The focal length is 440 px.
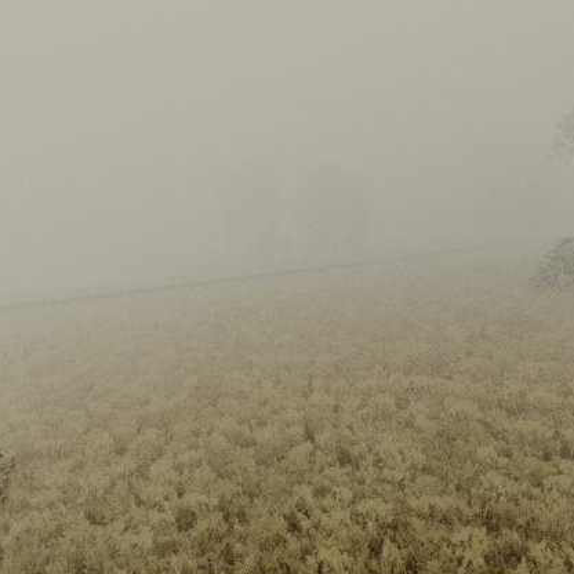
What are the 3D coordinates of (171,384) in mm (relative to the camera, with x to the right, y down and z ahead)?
(-3327, 2733, 13354)

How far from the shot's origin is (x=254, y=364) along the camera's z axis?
50.8 ft

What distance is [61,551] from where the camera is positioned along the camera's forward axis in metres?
7.14

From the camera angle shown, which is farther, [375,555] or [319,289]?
[319,289]

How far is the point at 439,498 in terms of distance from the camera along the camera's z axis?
6.94 m

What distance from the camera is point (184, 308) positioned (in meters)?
27.0

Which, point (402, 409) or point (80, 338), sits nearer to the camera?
point (402, 409)

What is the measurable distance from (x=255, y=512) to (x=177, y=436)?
3.80 m

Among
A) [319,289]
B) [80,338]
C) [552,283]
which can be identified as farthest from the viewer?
[319,289]

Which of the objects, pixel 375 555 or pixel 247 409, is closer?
pixel 375 555

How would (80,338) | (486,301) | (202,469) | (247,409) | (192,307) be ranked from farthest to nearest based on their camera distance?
(192,307) > (486,301) > (80,338) > (247,409) > (202,469)

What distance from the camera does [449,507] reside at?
7.03m

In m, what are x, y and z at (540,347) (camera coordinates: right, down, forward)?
(7.80, 1.78, 13.76)

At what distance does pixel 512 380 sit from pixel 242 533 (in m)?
7.99

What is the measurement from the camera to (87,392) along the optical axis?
14.4 meters

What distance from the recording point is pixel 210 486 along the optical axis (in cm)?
824
